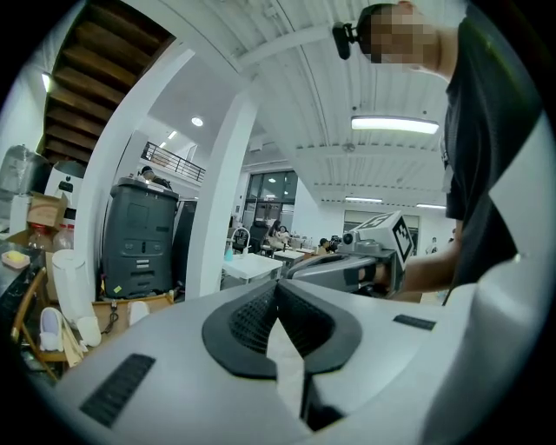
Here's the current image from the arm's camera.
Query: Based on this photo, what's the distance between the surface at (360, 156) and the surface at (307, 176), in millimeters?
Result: ~1601 mm.
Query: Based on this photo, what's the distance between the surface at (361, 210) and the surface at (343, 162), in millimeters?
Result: ~3403 mm.
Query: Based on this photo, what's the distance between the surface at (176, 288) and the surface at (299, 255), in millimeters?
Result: ~1967 mm.
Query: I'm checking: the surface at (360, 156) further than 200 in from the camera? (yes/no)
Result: No.
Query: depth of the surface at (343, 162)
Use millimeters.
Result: ~2728 mm.
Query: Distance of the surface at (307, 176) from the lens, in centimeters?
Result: ~355.3 cm.
